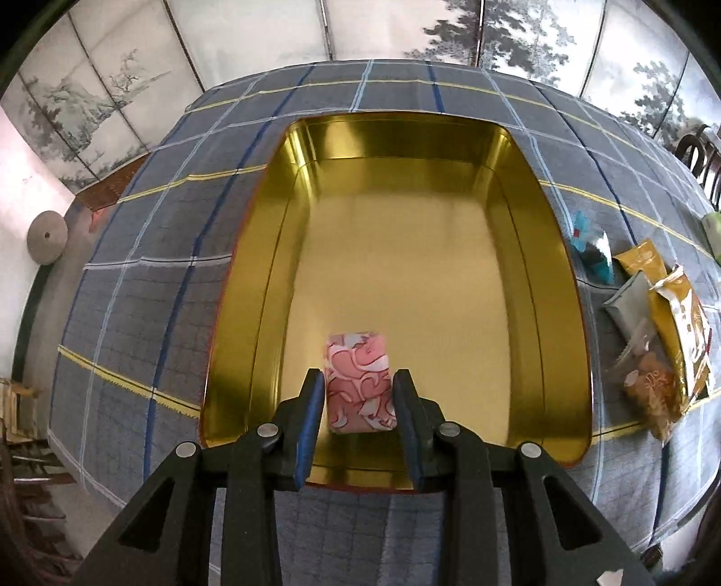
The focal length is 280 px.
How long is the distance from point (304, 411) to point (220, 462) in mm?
34

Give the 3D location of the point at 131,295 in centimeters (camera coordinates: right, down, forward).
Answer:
(-20.9, -1.1, 19.1)

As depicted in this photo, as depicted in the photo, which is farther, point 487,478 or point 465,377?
point 465,377

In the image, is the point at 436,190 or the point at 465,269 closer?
the point at 465,269

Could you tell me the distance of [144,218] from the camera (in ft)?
0.761

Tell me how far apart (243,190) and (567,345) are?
0.270 m

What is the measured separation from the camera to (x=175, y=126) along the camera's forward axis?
0.329 meters

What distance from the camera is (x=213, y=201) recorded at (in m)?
0.222

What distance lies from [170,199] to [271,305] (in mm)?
202

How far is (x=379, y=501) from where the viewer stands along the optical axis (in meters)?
0.122

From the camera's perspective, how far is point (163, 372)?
16.0 centimetres

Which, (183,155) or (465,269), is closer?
(465,269)

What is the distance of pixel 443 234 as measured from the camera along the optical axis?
185 mm

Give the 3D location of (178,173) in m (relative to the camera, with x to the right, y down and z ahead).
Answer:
(-0.220, -0.161, 0.256)

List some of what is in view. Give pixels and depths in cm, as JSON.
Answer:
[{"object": "gold tin", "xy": [253, 271], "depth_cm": 15.1}, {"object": "pink patterned packet", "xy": [358, 383], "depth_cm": 12.3}]

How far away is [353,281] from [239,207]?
0.417ft

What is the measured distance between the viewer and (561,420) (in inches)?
4.22

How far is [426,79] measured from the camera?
302mm
